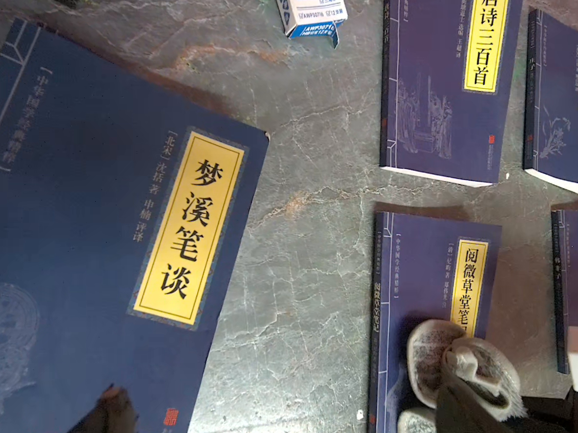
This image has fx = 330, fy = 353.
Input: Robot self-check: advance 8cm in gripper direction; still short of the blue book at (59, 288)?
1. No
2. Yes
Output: 1. No
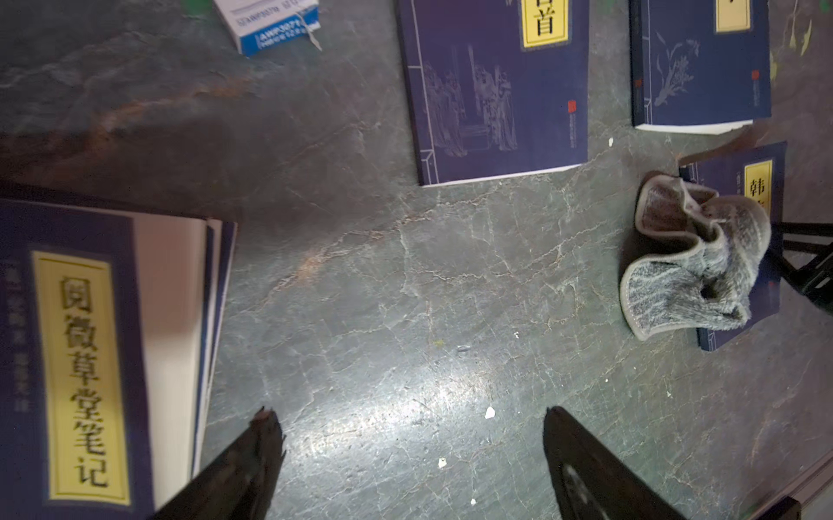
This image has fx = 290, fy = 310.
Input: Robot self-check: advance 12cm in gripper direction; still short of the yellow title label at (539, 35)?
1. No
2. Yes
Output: 2. Yes
